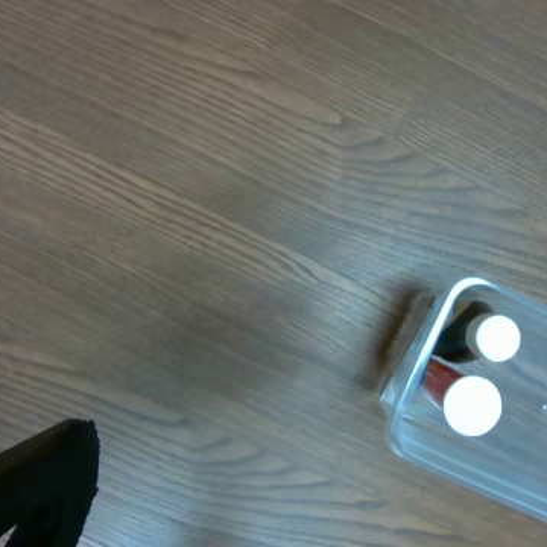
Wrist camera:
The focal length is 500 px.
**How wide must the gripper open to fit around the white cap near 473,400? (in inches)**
1.3 in.

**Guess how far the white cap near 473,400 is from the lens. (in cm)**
28.3 cm.

